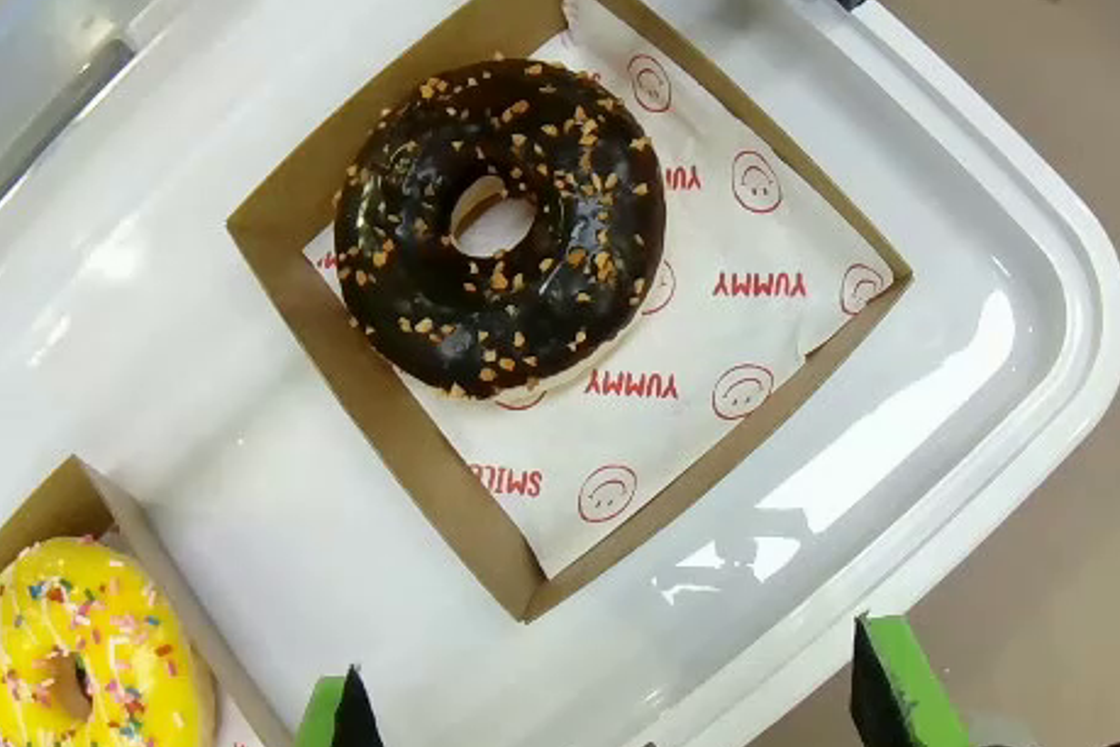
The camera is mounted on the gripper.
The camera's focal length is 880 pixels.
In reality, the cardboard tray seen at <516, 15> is 13.3 cm wide.
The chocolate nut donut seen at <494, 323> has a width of 8.9 cm.
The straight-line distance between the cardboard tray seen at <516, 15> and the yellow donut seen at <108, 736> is 24.3 cm.
